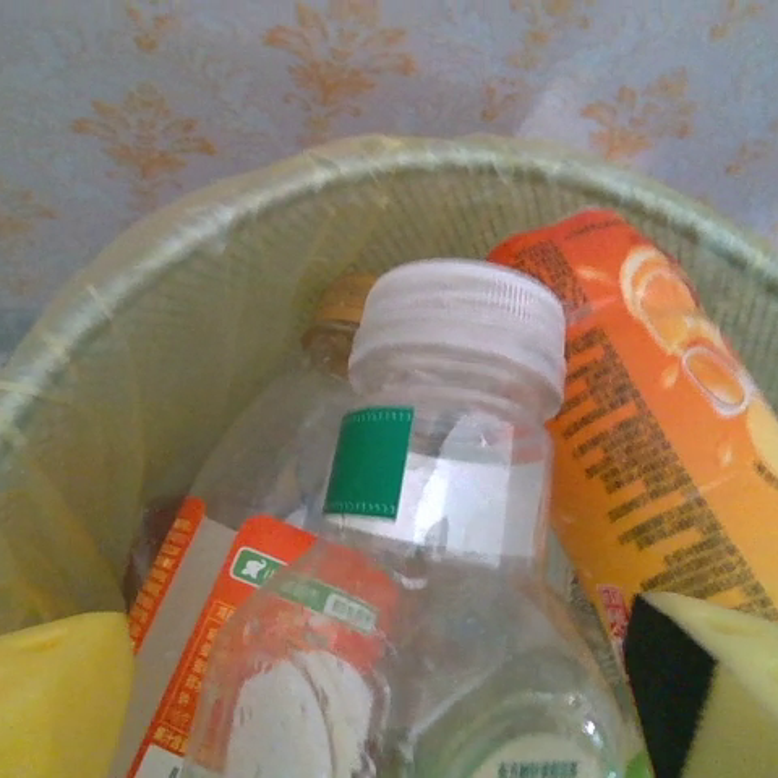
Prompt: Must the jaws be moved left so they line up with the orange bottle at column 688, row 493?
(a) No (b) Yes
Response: (a) No

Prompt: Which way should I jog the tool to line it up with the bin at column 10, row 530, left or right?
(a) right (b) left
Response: (b) left

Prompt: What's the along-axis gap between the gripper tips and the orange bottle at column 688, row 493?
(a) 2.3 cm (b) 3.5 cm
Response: (b) 3.5 cm

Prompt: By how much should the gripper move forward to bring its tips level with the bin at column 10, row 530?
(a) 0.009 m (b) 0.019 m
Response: (b) 0.019 m

